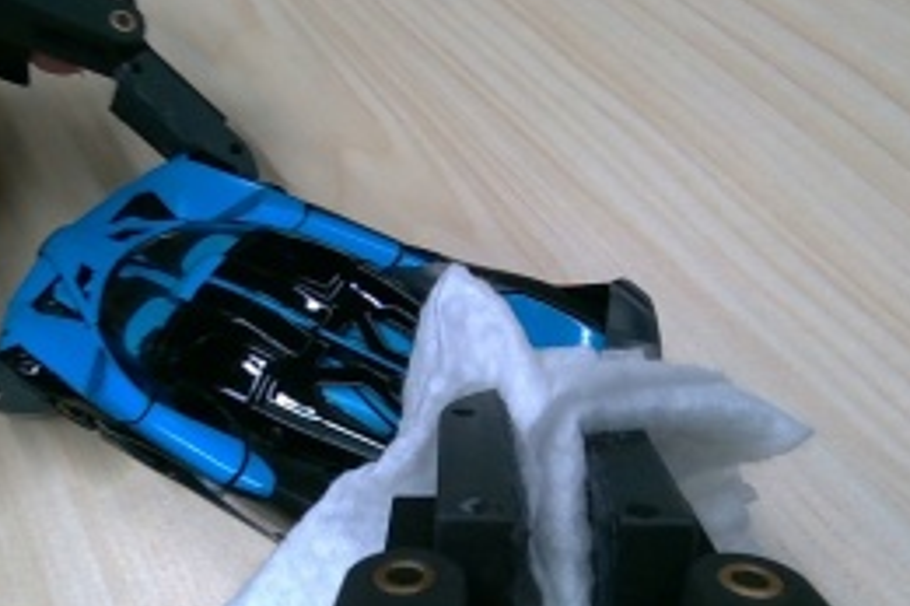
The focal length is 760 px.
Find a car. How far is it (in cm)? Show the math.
Pixel: (211, 324)
Opposite edges: (161, 469), (275, 191)
Size in the image = sqrt((275 - 161)^2 + (469 - 191)^2) = 300 px
Physical size: about 6.6 cm
Depth = focal length * physical size / size in the image = 760 * 6.6 / 300 = 16.7 cm
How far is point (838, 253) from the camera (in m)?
0.174
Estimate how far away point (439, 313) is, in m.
0.118
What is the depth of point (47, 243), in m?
0.180
